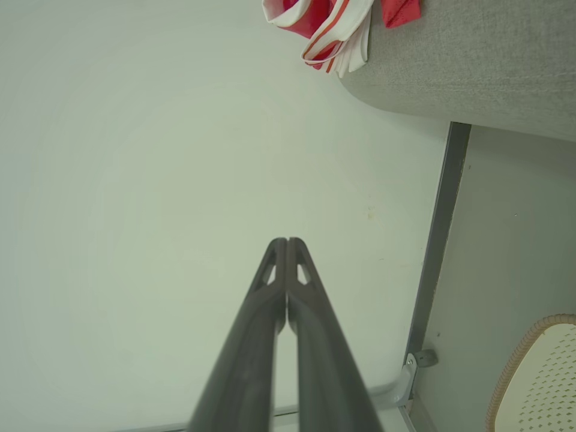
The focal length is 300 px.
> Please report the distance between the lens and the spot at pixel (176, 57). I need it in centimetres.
That's 50.8 cm.
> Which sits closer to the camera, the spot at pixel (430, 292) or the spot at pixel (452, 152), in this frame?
The spot at pixel (452, 152) is the nearer one.
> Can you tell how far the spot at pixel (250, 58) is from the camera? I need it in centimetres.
Maybe 52.2 cm.
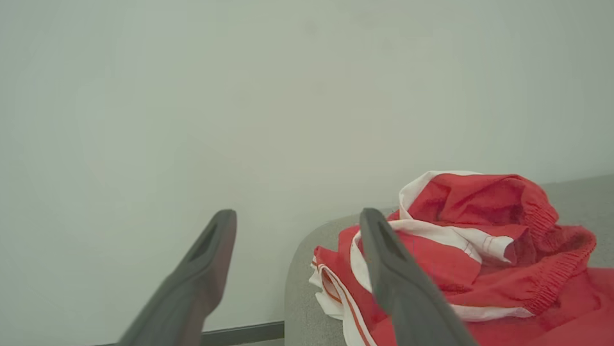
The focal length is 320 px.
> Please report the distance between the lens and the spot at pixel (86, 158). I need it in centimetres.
That's 49.6 cm.
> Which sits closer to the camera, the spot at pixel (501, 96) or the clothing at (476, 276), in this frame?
The clothing at (476, 276) is the nearer one.
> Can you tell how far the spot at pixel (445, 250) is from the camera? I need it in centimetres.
Maybe 26.0 cm.
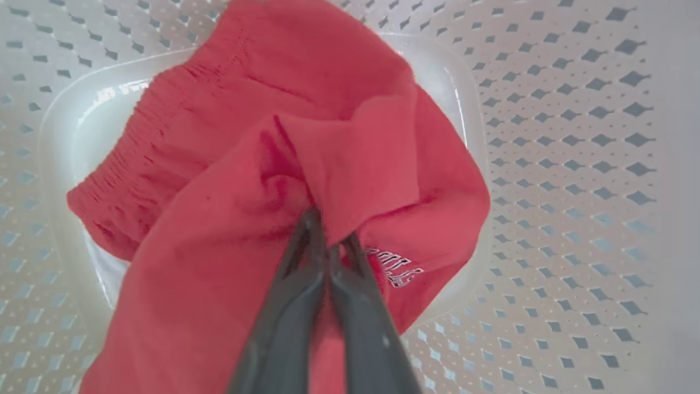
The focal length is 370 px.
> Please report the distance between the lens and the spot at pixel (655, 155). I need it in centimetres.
That's 15.8 cm.
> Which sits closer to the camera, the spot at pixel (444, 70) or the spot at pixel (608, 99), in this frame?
The spot at pixel (608, 99) is the nearer one.
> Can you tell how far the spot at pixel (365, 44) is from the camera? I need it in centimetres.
Maybe 16.1 cm.
